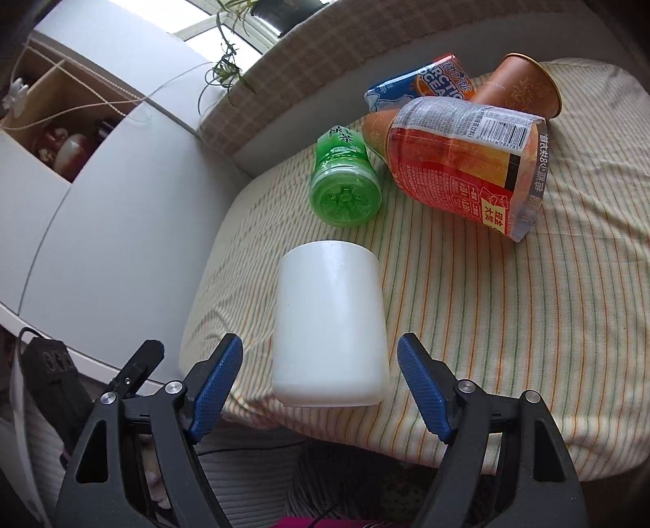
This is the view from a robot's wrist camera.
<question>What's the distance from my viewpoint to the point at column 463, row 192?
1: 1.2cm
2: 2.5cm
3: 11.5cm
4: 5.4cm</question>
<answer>3</answer>
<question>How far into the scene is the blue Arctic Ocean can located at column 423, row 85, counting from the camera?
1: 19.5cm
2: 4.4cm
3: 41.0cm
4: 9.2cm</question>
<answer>1</answer>
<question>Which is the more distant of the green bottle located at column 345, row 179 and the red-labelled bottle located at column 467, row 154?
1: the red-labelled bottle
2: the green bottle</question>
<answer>2</answer>
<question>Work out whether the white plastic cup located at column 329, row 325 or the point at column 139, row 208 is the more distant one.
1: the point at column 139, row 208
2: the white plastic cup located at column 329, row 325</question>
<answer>1</answer>
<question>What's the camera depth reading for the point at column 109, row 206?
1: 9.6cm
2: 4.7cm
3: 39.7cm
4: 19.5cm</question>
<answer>3</answer>
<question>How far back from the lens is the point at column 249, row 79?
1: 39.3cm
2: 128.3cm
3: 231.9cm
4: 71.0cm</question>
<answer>1</answer>
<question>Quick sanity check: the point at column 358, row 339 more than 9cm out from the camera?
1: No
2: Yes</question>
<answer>2</answer>
